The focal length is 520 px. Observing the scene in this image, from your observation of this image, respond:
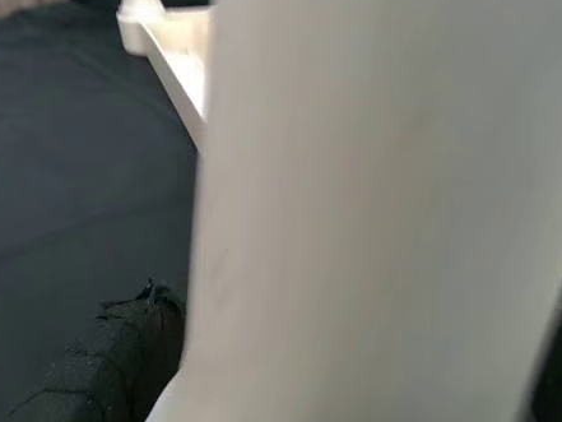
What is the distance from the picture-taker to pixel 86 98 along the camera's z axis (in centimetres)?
48.0

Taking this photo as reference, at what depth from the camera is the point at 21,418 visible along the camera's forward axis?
0.202ft

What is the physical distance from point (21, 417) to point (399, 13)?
8.4 cm

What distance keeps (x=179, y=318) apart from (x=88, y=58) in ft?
1.811

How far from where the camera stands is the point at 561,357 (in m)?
0.078

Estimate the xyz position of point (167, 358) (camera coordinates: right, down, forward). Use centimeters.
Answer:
(-1.9, 2.5, 8.5)

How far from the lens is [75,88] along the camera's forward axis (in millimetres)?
501

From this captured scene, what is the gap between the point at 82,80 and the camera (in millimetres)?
517

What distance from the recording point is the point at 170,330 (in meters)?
0.088

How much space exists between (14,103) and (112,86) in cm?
8.5

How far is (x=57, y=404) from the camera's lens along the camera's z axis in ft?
0.208

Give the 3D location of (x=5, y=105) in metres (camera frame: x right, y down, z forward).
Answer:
(-0.242, -0.092, 0.472)

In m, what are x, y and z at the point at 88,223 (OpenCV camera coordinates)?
(-0.116, 0.008, 0.317)

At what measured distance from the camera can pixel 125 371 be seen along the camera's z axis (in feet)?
0.241

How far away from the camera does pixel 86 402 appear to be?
6.4 cm
